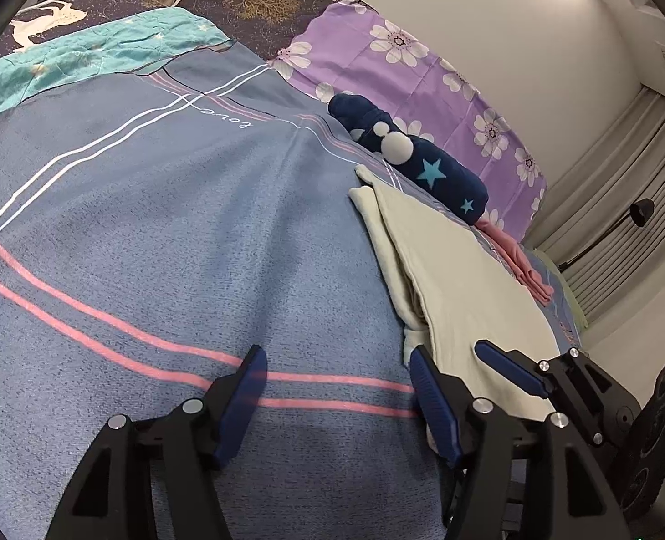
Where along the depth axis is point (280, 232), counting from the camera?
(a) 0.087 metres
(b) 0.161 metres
b
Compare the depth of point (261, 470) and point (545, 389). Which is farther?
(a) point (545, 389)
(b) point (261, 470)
a
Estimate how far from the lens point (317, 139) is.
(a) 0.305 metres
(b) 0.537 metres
a
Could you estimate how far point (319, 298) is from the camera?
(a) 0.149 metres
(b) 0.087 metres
a
